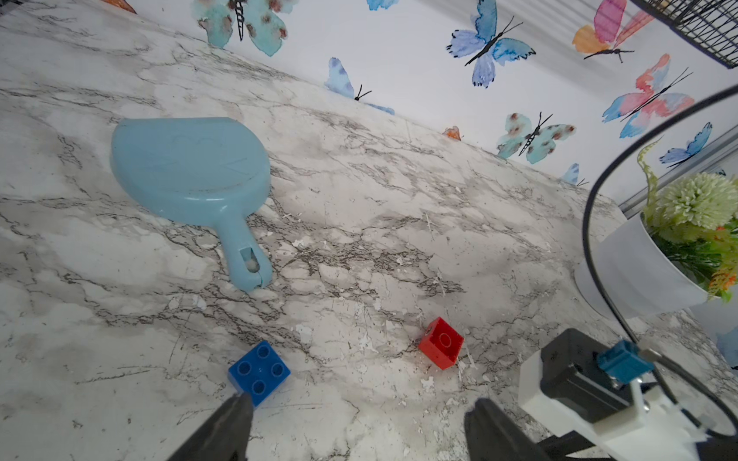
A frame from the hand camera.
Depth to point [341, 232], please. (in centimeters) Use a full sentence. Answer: The camera sees point [341, 232] at a depth of 33 centimeters.
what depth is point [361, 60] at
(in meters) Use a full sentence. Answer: Relative to the camera, point [361, 60] sits at a depth of 0.47 meters.
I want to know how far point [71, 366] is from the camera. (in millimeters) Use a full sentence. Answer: Point [71, 366] is at a depth of 176 millimeters.
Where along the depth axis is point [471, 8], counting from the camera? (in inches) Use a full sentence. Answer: Point [471, 8] is at a depth of 17 inches.
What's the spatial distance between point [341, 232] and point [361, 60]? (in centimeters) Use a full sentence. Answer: Taking depth into account, point [341, 232] and point [361, 60] are 29 centimeters apart.
